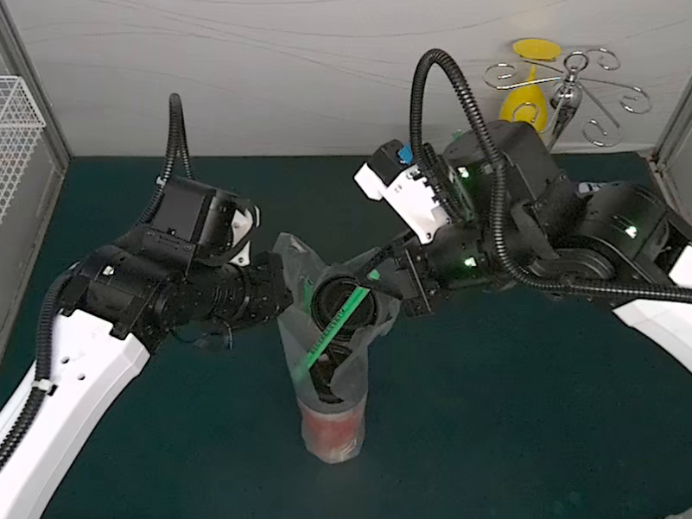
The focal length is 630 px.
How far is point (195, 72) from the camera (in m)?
1.109
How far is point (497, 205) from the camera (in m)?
0.460
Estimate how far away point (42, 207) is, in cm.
119.7
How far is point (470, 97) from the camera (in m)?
0.432
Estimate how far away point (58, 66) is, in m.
1.110
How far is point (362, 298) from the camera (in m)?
0.636
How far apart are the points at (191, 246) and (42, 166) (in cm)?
84.2
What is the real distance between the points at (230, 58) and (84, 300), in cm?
69.3
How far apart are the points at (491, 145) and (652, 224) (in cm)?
12.4
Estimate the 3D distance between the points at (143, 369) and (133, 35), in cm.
72.1
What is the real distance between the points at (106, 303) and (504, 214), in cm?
30.7
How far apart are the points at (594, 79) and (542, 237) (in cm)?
52.4
